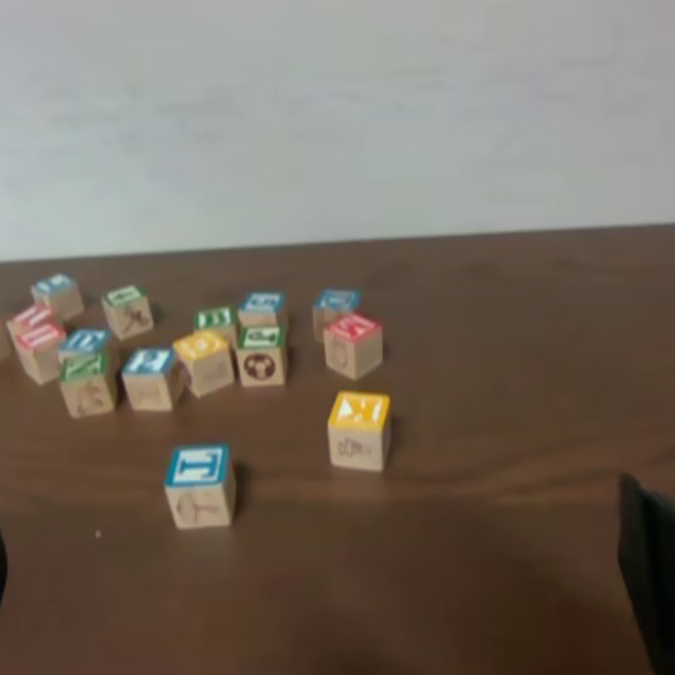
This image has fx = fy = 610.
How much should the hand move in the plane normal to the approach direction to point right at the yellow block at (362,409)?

Right 0.033 m and down 0.106 m.

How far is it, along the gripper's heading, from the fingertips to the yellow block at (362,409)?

About 0.217 m.

